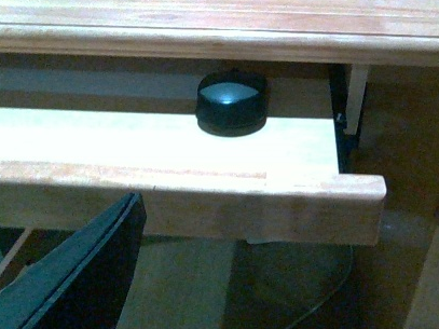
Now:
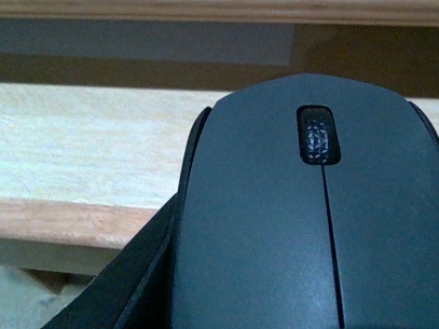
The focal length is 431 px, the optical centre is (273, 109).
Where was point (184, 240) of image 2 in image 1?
on the gripper
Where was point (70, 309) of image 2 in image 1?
on the gripper
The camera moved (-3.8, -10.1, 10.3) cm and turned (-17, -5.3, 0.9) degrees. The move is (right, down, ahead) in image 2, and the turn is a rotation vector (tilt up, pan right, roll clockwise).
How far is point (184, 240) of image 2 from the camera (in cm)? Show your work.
Match in image 1: it moves with the camera, so can't triangulate
Estimated depth: about 7.6 cm
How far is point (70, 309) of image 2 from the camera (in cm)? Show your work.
Match in image 1: it moves with the camera, so can't triangulate
Estimated depth: about 6.5 cm
